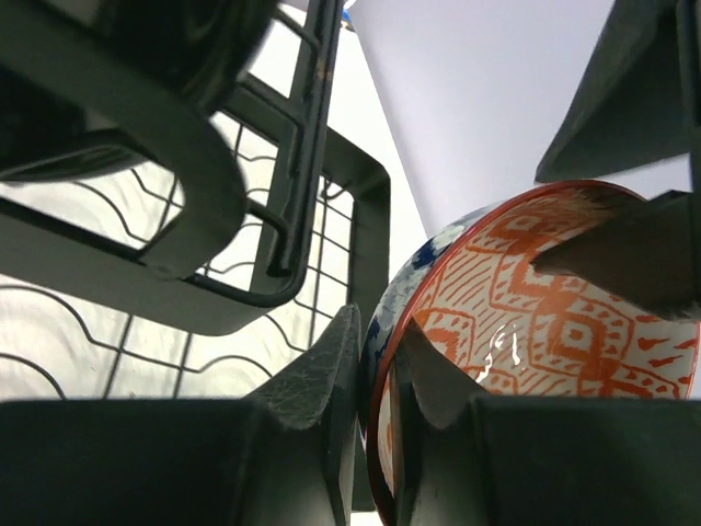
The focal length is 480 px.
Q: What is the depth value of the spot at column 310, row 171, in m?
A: 0.092
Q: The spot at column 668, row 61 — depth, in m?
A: 0.100
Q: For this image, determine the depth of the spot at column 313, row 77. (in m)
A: 0.108
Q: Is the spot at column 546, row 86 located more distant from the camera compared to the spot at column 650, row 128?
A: Yep.
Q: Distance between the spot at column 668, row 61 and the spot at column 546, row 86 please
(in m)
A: 0.402
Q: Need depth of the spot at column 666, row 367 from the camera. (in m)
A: 0.152
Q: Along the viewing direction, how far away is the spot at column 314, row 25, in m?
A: 0.118
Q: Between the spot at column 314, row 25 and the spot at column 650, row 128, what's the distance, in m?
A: 0.093
